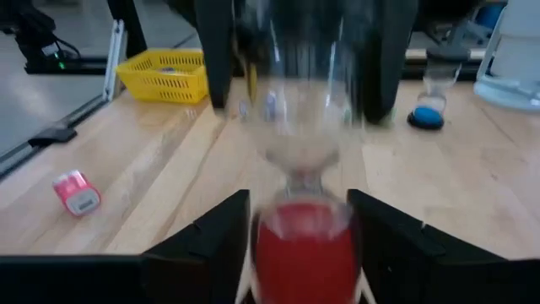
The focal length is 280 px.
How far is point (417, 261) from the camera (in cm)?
6.3
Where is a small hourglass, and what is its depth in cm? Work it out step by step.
Location: (447, 57)
Edges: (426, 129), (449, 45)
Size in pixels = √((449 - 426)² + (129 - 45)²) = 87 px
Physical size ≈ 10.3 cm
Distance from the camera = focal length · physical size / size in pixels = 280 · 10.3 / 87 = 33.1 cm
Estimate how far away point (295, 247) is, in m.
0.08
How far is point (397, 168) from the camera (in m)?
0.30
